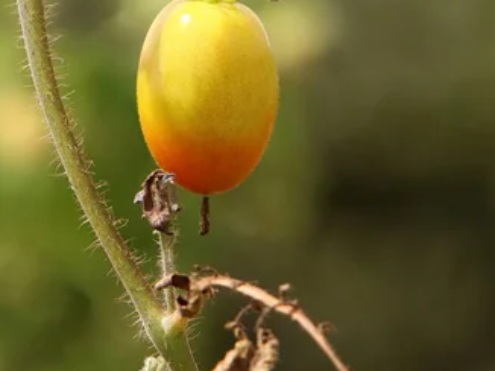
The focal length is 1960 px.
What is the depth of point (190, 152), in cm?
41.6
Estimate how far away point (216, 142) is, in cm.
41.5
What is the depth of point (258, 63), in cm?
41.8
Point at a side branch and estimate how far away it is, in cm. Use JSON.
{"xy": [295, 317], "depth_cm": 41.3}
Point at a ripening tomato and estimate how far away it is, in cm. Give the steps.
Position in the image: (207, 93)
Endpoints: (204, 0), (210, 193)
Size in pixels = √((210 - 204)² + (193 - 0)²) = 193 px
Actual size ≈ 4.1 cm
Distance from the camera = focal length × actual size / size in pixels = 1960 × 4.1 / 193 = 41.6 cm
